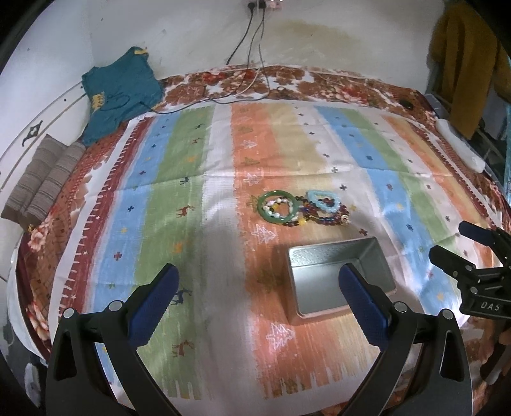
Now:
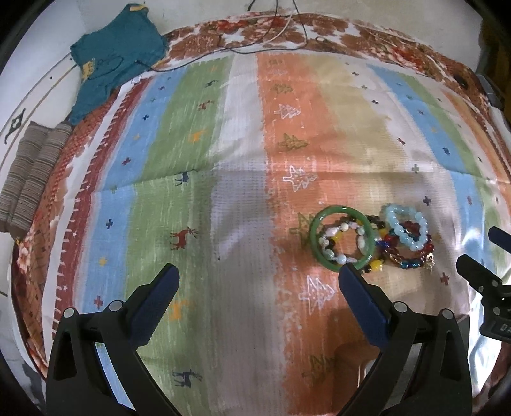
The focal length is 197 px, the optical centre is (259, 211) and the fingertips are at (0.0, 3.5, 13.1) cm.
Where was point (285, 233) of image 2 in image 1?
[244, 205]
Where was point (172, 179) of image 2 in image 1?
[178, 181]
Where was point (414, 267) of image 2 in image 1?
[331, 222]
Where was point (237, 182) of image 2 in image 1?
[217, 181]
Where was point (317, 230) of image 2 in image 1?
[262, 203]
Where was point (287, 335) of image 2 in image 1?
[246, 253]
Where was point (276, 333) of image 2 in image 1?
[239, 252]
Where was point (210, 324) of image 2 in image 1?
[200, 253]
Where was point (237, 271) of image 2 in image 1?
[217, 224]
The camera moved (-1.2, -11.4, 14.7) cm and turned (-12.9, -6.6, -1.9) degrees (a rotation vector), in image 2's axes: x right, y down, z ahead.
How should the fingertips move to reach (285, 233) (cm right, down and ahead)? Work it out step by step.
In image 1: (244, 205)
Lens distortion: small
With the camera's turn undone = (244, 205) rotated by (12.9, 6.6, 1.9) degrees = (268, 159)
Parallax in y = 159 - 233 = -74 px
Pixels from centre = 159 - 211 = -52 px
Depth = (focal length * move down - pixels from centre * move ahead) / parallax = (197 * (-11.4) - (-52) * 14.7) / (-74) = (-2245.8 - (-764.4)) / (-74) = -1481.4 / (-74) = 20.0 cm
Right of the camera ~ 2.8 cm
Down from the camera ~ 2.4 cm
From the fingertips = (right, down, depth) - fingertips = (2.8, 2.4, 20.0) - (0.0, 3.5, 13.1) = (2.8, -1.1, 6.9) cm
Between the fingers? no
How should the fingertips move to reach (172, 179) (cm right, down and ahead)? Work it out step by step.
In image 1: (178, 181)
Lens distortion: small
With the camera's turn undone = (178, 181) rotated by (12.9, 6.6, 1.9) degrees = (201, 133)
Parallax in y = 133 - 179 = -46 px
Pixels from centre = 133 - 211 = -78 px
Depth = (focal length * move down - pixels from centre * move ahead) / parallax = (197 * (-11.4) - (-78) * 14.7) / (-46) = (-2245.8 - (-1146.6)) / (-46) = -1099.2 / (-46) = 23.9 cm
Right of the camera ~ -11.3 cm
Down from the camera ~ -4.1 cm
From the fingertips = (right, down, depth) - fingertips = (-11.3, -4.1, 23.9) - (0.0, 3.5, 13.1) = (-11.3, -7.6, 10.8) cm
Between the fingers? no
